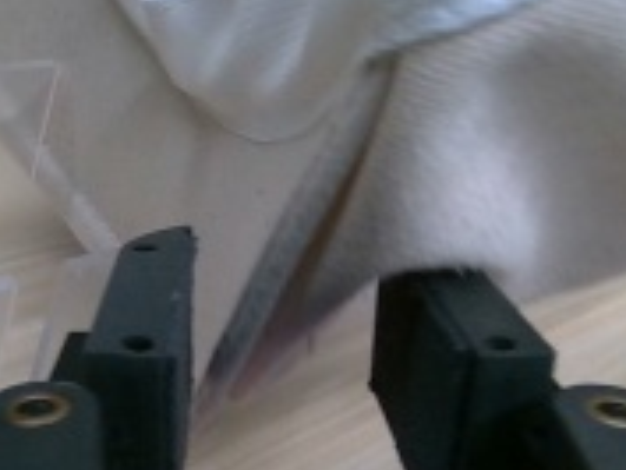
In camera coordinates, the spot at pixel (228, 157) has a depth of 14.9 centimeters.
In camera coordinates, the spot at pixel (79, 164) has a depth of 19.9 centimeters.
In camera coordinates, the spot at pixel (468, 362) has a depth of 8.2 centimeters.
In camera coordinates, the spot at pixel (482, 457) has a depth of 8.5 centimeters.
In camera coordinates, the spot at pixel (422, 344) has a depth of 9.4 centimeters.
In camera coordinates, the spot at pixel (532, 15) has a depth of 9.0 centimeters.
